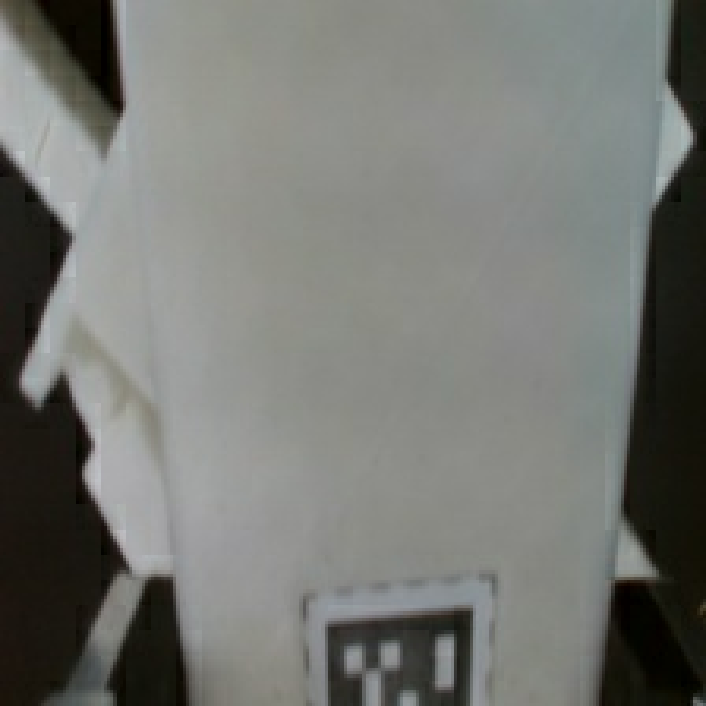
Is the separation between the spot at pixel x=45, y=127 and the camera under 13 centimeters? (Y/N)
N
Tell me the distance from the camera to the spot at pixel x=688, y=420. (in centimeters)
25.2 centimeters
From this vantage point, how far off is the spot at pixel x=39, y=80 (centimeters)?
17.0 centimeters
